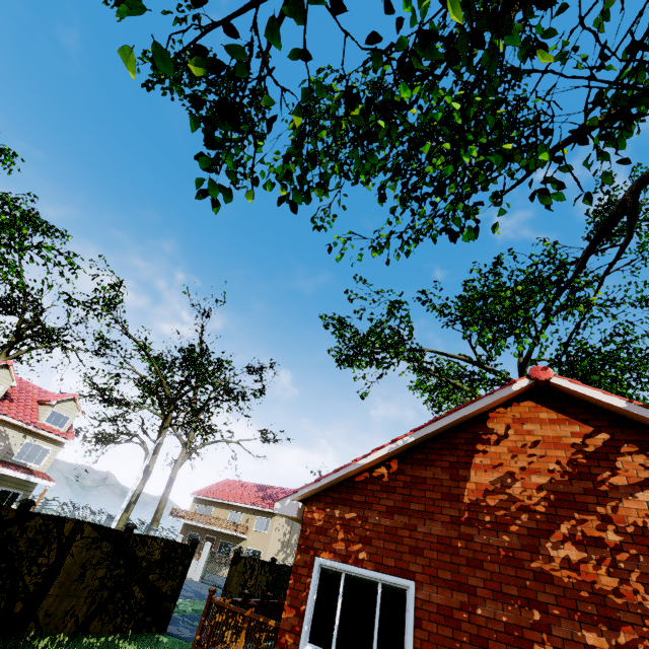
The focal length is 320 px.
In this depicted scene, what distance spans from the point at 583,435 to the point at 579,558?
2.06 meters

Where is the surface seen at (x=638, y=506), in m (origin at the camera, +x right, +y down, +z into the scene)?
(5.08, 2.94, 5.25)

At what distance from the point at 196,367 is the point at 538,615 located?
103 feet

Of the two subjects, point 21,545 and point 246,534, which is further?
point 246,534

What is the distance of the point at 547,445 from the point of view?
246 inches

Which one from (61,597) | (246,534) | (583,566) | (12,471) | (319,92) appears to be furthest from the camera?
(246,534)

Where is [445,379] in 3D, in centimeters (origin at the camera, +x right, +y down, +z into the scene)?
(870, 397, 2330)

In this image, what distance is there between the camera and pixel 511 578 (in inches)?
210

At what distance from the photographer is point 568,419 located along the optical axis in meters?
6.38

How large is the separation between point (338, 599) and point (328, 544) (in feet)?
2.98

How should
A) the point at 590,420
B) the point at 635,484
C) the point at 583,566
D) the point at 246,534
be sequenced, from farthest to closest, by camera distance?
the point at 246,534 → the point at 590,420 → the point at 635,484 → the point at 583,566

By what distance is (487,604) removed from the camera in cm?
526

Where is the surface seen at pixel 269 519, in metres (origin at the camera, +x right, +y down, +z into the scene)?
(-6.20, 21.88, 36.38)

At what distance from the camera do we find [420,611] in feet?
18.2

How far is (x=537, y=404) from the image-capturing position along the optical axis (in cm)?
677

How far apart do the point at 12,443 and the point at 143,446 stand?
1049cm

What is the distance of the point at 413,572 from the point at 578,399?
4.65m

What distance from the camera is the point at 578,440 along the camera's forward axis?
611 cm

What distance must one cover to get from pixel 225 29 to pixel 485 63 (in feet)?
4.19

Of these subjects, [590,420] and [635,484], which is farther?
[590,420]

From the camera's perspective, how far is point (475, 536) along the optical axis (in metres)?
5.86

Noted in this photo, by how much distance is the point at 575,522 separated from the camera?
5.43m

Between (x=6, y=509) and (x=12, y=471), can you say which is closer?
(x=6, y=509)
